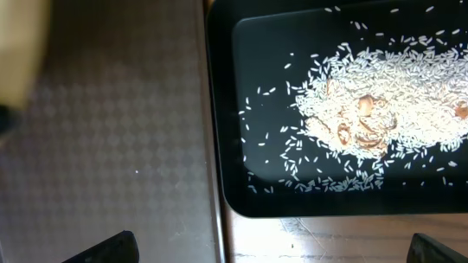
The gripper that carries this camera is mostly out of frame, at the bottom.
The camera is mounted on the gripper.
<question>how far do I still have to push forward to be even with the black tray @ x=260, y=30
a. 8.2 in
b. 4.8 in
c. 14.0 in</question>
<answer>a</answer>
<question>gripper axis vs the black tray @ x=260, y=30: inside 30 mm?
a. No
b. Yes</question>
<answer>a</answer>
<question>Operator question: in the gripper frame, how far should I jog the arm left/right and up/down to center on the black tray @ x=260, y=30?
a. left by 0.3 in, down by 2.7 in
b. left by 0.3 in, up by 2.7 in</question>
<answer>b</answer>
